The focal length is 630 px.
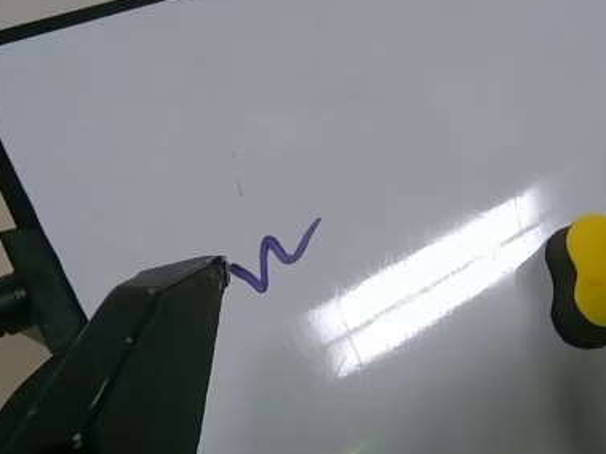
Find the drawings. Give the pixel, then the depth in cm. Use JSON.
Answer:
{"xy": [267, 243], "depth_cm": 17.2}

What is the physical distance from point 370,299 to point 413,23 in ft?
0.336

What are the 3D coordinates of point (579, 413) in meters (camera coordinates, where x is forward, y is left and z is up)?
(0.162, -0.074, -0.050)

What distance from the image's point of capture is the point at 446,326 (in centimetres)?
16.7

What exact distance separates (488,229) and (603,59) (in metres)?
0.091

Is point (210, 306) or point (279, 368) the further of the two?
point (279, 368)

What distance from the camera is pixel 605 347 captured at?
171 millimetres

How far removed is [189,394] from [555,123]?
0.163 meters

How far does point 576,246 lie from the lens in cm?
16.2

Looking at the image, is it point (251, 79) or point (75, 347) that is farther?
point (251, 79)

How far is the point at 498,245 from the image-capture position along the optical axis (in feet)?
0.594

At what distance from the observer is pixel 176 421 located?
0.083 meters

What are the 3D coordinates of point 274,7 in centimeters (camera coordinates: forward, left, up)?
(20.8, 0.9, 7.2)

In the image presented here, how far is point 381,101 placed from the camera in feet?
0.649

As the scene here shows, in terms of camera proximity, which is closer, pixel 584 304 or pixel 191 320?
pixel 191 320

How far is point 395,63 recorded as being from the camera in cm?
20.5

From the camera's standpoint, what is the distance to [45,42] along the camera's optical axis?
191mm

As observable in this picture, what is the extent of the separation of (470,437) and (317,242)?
0.065 metres
